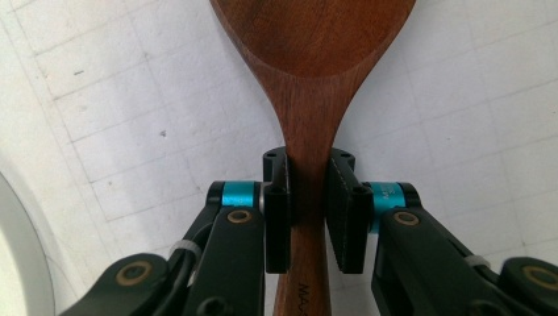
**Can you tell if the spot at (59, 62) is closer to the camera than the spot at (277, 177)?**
no

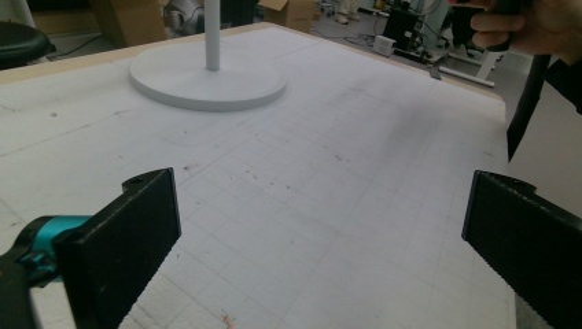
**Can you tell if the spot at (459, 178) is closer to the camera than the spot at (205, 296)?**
no

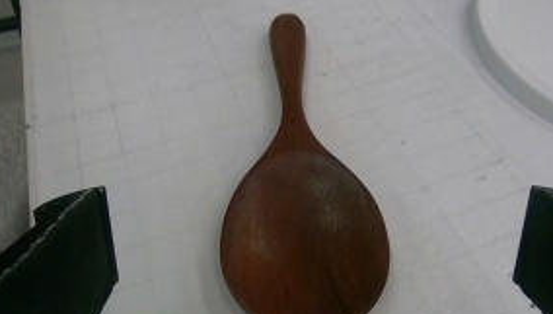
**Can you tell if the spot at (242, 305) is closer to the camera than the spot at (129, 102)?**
yes

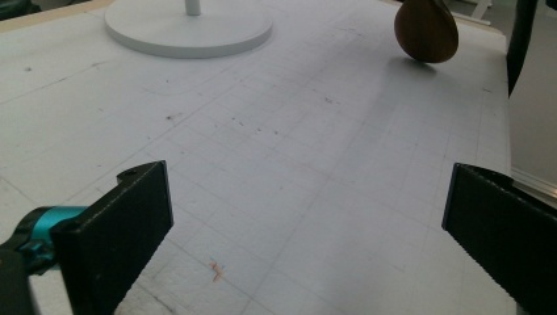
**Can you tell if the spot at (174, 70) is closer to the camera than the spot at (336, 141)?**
no

